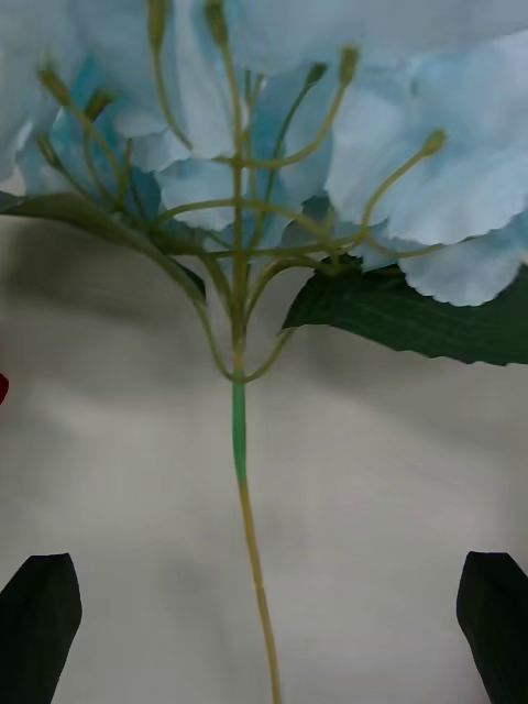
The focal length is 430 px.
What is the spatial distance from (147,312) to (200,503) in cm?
7.5

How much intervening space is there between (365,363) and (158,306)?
0.081 metres

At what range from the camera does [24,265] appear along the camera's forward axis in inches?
6.46

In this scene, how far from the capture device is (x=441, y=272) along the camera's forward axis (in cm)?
11.3

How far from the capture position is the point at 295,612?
0.166 meters

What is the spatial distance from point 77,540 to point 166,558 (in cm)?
3.5

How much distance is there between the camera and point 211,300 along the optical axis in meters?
0.164

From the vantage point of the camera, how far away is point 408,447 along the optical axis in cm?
16.4

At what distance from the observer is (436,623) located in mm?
165

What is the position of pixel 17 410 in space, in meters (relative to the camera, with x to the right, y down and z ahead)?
(-0.093, 0.022, 0.165)

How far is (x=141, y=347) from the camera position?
164mm

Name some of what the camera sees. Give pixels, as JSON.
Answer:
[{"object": "blue bloom", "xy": [364, 132]}]

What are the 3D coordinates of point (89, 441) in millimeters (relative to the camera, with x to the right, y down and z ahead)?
(-65, 34, 165)

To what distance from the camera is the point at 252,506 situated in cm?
16.5

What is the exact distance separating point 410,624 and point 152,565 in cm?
10.2
